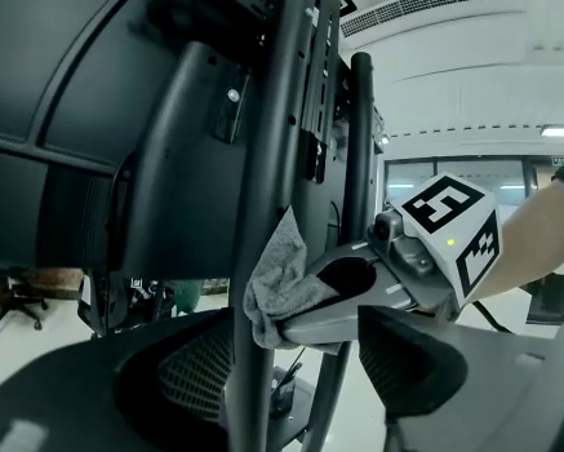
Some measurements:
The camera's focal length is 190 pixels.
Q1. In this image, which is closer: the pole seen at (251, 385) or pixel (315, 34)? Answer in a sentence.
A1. It looks like the pole seen at (251, 385) is nearer.

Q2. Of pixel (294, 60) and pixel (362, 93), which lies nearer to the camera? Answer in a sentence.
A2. Pixel (294, 60) is the nearer one.

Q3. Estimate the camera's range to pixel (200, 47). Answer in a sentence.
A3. It's 194 mm away.

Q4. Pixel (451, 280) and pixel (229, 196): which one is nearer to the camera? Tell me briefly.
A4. Pixel (451, 280), it seems.

